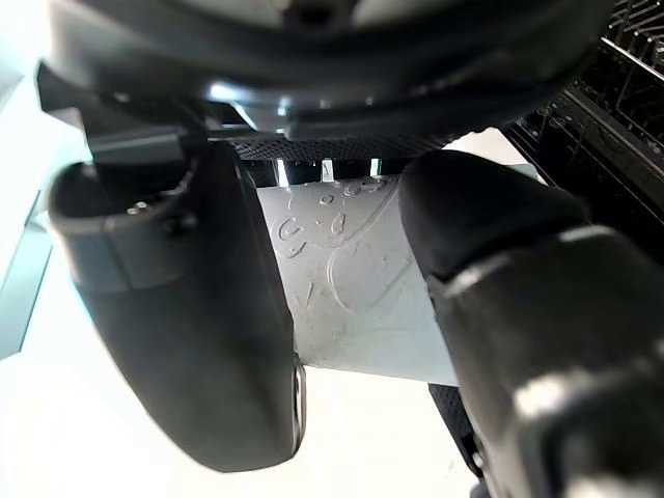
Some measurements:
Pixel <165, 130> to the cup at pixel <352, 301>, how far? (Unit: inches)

2.5 in

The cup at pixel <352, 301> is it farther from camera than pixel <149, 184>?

yes

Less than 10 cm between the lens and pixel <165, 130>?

yes

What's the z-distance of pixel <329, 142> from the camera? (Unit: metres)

0.070 m

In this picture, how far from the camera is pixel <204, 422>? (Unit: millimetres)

59 mm

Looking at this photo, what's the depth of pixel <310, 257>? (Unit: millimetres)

99 mm

